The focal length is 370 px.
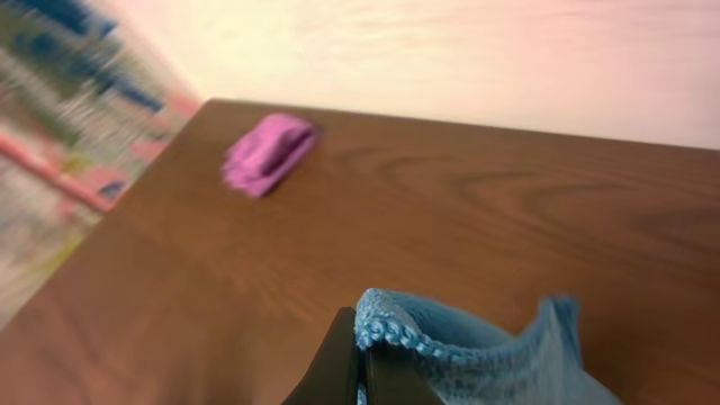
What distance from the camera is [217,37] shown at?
2.431 ft

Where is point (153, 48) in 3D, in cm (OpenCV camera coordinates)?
(-53.7, -40.2, 95.8)

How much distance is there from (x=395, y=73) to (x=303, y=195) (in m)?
0.232

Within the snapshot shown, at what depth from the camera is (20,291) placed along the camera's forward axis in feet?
2.974

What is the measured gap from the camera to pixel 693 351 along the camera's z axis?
0.945 feet

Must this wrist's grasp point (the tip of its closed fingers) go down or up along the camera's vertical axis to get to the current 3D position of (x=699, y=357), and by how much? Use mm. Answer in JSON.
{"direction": "down", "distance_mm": 88}

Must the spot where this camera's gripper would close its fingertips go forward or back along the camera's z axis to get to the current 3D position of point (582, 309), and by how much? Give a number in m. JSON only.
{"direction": "forward", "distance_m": 0.239}

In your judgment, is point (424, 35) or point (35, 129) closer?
point (424, 35)

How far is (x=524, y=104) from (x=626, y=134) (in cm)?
11.7

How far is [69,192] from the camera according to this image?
93.8 centimetres

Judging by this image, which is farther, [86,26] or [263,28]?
[86,26]

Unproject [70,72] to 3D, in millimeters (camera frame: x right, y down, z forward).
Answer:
(-693, -310, 874)

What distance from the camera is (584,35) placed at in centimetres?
36.6

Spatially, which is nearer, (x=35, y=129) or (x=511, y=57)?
(x=511, y=57)

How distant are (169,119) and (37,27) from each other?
1.105 feet

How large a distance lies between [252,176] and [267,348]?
275 mm

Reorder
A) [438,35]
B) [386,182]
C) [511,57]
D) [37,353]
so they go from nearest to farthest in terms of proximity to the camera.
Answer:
[511,57]
[438,35]
[386,182]
[37,353]

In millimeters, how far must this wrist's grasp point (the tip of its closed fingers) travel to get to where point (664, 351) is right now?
333

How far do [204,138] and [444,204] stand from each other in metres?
0.591

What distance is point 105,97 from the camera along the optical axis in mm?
940

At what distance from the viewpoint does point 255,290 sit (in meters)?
0.504

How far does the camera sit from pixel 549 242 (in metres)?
0.381

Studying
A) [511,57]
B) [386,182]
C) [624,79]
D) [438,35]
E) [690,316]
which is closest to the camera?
[690,316]

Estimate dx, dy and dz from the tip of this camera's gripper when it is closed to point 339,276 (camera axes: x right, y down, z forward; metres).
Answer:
(-0.022, 0.061, 0.369)

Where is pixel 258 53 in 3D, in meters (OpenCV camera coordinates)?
(-0.189, -0.284, 0.700)

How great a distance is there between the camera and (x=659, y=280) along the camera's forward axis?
1.060 feet

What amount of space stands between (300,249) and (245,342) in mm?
139
